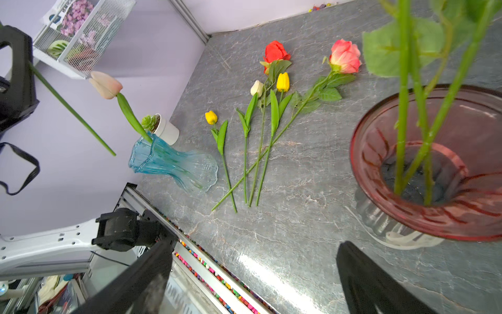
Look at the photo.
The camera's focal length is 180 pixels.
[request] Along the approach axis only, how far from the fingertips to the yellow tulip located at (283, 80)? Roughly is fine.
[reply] 42 centimeters along the approach axis.
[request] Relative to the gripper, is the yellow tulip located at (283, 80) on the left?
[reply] no
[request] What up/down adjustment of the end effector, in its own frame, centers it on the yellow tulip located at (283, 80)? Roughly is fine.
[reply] It's 4 centimeters up.
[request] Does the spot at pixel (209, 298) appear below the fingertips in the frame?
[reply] Yes.
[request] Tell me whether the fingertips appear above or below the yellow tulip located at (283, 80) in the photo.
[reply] In the photo, the fingertips are below the yellow tulip located at (283, 80).
